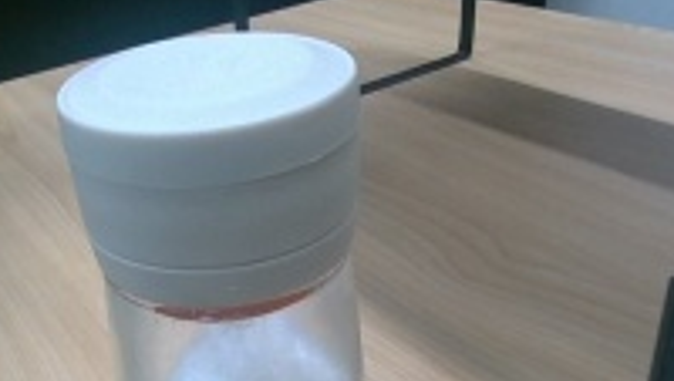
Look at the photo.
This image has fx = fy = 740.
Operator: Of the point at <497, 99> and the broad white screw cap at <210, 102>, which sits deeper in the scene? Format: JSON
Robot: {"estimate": "point at <497, 99>"}
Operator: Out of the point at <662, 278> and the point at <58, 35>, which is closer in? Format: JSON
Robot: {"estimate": "point at <662, 278>"}
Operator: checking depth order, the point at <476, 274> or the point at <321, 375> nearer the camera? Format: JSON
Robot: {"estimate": "point at <321, 375>"}
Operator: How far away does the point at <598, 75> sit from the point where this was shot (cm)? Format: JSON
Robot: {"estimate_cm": 54.3}
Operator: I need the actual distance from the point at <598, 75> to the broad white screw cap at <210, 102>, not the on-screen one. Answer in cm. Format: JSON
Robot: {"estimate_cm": 46.6}
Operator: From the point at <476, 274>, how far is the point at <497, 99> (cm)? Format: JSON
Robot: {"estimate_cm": 21.2}
